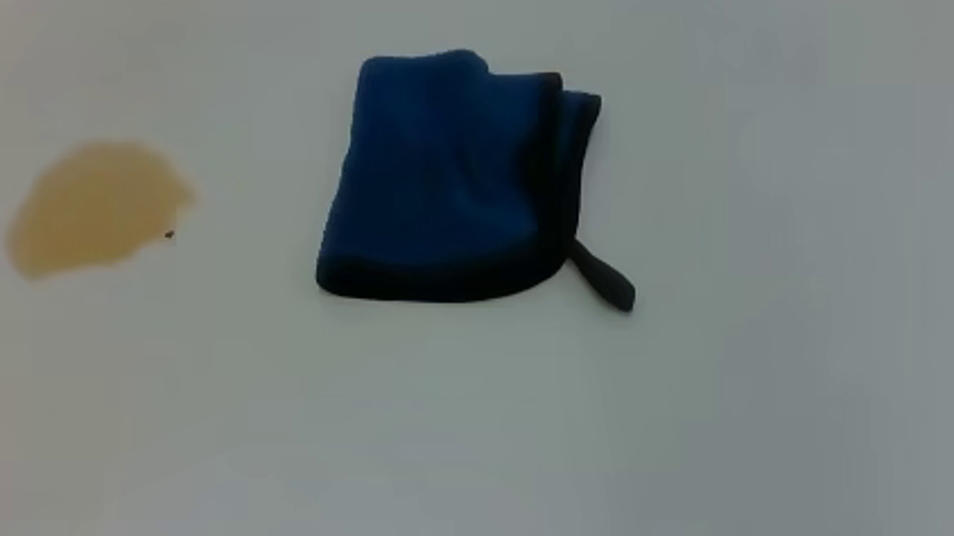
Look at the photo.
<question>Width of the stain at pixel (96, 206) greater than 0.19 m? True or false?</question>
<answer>false</answer>
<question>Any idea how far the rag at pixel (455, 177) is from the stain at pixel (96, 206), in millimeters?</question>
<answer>158</answer>
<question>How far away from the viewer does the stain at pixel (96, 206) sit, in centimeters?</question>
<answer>60.1</answer>
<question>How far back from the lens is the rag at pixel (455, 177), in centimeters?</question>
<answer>58.8</answer>
